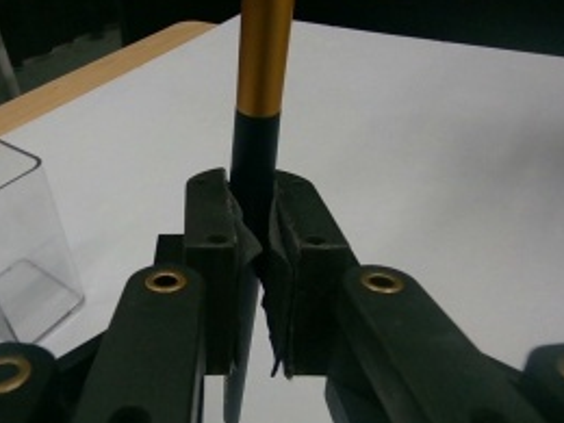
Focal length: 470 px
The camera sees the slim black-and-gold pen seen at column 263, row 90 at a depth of 3.6 inches.
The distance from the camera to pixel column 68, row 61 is 85.6 inches.
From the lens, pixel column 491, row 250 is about 11.1 inches away.
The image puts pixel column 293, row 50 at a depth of 20.5 inches.
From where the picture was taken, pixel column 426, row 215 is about 12.0 inches away.
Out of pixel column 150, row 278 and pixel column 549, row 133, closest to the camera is pixel column 150, row 278.
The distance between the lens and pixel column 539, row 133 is 15.4 inches.
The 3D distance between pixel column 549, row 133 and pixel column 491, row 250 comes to 6.3 inches.
